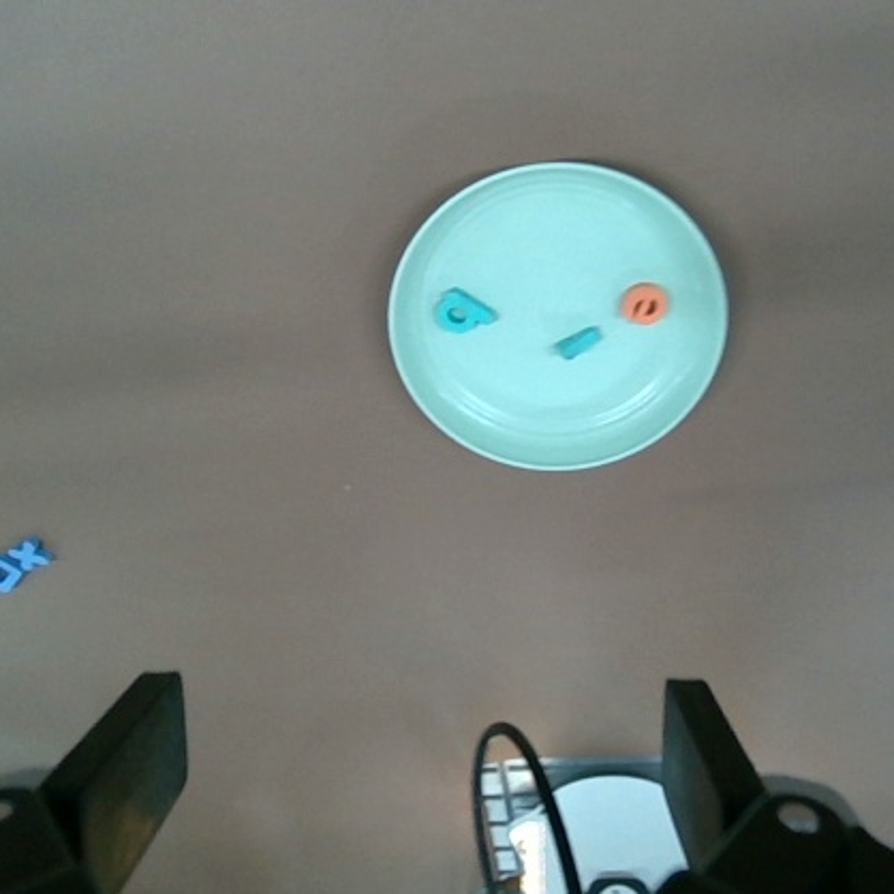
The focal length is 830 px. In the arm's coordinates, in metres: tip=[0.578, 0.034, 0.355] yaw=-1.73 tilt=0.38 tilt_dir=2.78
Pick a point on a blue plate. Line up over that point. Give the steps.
Blue plate: pixel (516, 349)
Going straight down, the gripper lands at: (509, 208)
Offset right in the image ~ 0.006 m
Offset up in the image ~ -0.091 m
Image right, in the arm's axes = (cos(yaw), sin(yaw)) = (cos(-1.73), sin(-1.73)) = (-0.159, -0.987)
Image up, in the arm's axes = (-sin(yaw), cos(yaw)) = (0.987, -0.159)
Move = offset right * image right + offset up * image up = 0.006 * (-0.159, -0.987) + (-0.091) * (0.987, -0.159) = (-0.091, 0.009) m
New position = tip + move = (0.578, 0.034) + (-0.091, 0.009) = (0.487, 0.043) m
Length of the move = sqrt((-0.091)**2 + 0.009**2) = 0.091 m
Already lined up (within 0.02 m)? 0.091 >= 0.02, so no
